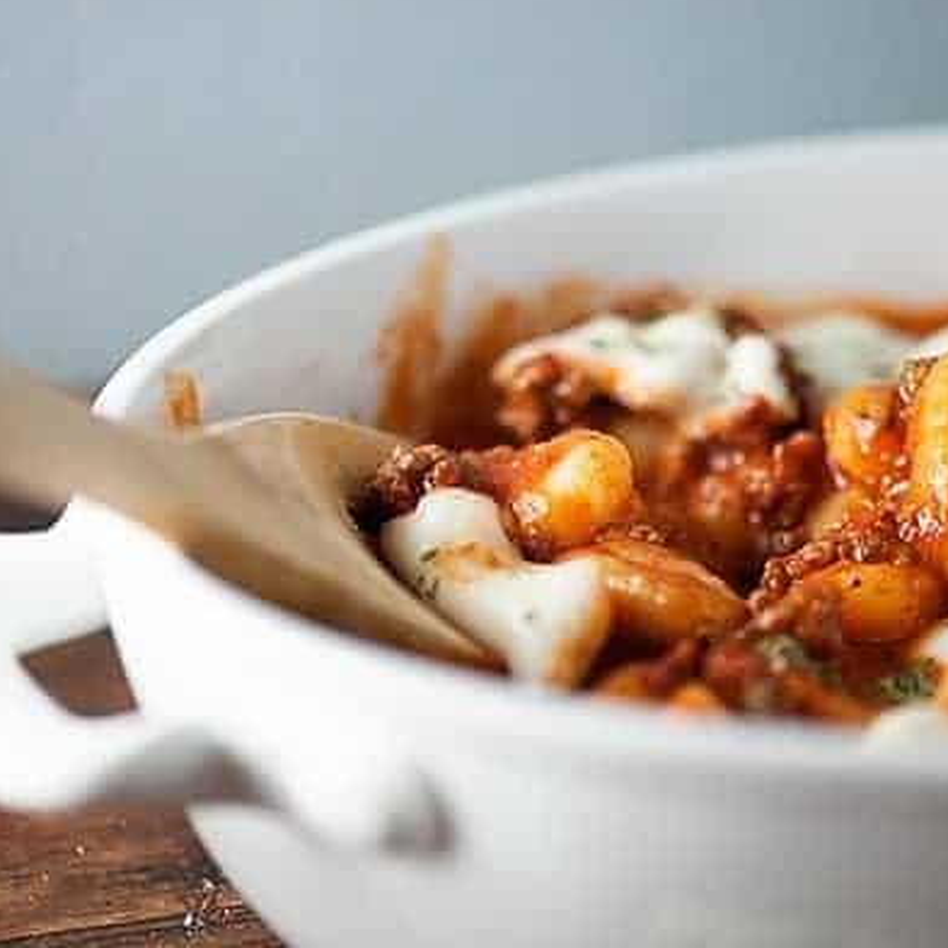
**Question:** Figure out the depth difference between the melted white cheese at (668, 363) and the closer bowl handle at (54, 753)
A. 0.415 meters
B. 0.262 meters
C. 0.165 meters
**Answer:** C

**Question:** I'd like to know the distance between the bowl handle at (54, 753) and the melted white cheese at (668, 363).
A. 0.093 meters
B. 0.195 meters
**Answer:** B

**Question:** Estimate the distance that separates point (71, 429) and point (864, 180).
A. 0.035 meters
B. 0.268 meters
C. 0.136 meters
D. 0.069 meters
**Answer:** B

**Question:** Where along the depth axis is point (71, 429), counting from the camera?
A. 0.238 meters
B. 0.464 meters
**Answer:** B

**Question:** Taking depth into account, what's the distance between point (422, 721) and point (32, 571)?
A. 0.149 meters
B. 0.097 meters
**Answer:** B

**Question:** Point (422, 721) further away than point (32, 571)?
A. No
B. Yes
**Answer:** A

